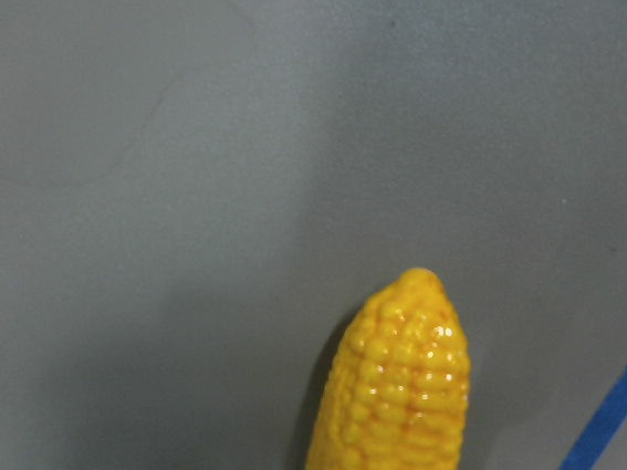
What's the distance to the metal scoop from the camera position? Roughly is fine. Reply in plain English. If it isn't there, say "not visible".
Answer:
not visible
Give the pixel coordinates of the corn. If it isn't there, say "not visible".
Answer:
column 399, row 396
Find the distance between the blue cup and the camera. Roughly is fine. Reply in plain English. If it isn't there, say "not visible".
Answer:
not visible
